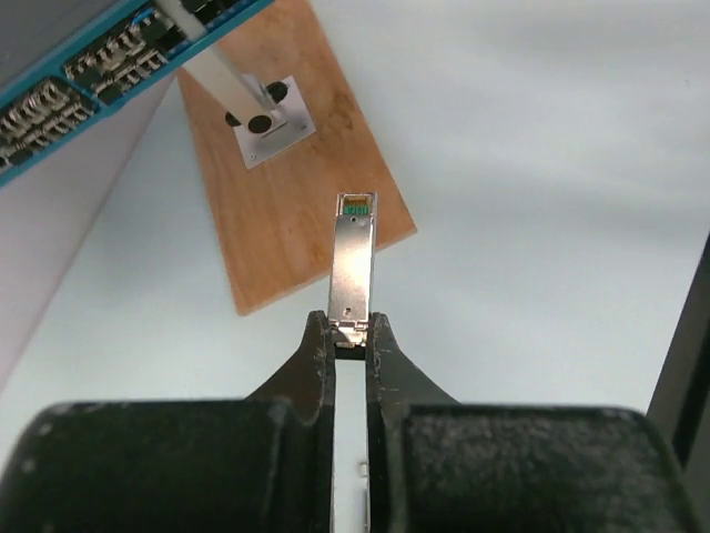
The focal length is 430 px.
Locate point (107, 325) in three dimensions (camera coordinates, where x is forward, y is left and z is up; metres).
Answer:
(0.543, 0.318, -0.071)

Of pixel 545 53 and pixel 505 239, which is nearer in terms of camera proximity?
pixel 505 239

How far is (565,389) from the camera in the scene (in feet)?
1.232

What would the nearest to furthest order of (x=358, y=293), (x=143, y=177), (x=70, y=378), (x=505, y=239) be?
1. (x=358, y=293)
2. (x=505, y=239)
3. (x=70, y=378)
4. (x=143, y=177)

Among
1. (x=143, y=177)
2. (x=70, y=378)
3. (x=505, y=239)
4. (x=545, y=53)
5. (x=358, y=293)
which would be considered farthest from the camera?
(x=143, y=177)

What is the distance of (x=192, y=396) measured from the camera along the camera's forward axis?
480 mm

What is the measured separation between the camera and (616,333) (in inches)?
14.76

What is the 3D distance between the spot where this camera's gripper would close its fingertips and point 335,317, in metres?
0.016

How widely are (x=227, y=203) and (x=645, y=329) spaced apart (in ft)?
1.495

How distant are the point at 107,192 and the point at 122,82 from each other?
451mm

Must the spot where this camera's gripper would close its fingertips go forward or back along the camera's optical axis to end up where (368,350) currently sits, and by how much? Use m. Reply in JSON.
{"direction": "back", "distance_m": 0.042}

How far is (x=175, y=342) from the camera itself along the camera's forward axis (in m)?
0.505

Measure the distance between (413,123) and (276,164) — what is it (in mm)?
167

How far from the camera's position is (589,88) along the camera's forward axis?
440mm

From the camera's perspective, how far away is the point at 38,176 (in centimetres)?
53.4

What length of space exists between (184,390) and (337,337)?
1.405ft

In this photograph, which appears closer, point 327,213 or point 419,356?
point 419,356

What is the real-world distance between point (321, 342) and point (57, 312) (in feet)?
1.999

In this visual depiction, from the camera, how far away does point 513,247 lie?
1.380 ft

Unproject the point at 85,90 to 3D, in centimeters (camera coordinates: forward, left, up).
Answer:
(22.2, 14.1, 9.3)

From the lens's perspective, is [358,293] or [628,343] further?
[628,343]

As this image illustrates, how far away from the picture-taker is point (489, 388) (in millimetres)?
393

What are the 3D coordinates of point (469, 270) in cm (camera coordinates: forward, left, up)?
(42.7, -10.9, 0.0)

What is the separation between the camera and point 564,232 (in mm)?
410

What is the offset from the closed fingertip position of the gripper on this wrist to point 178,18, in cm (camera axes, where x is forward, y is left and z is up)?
(6.6, 8.9, 14.4)

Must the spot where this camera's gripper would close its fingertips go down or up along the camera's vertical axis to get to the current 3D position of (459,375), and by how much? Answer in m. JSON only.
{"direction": "down", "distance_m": 0.081}

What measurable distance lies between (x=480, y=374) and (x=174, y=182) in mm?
450
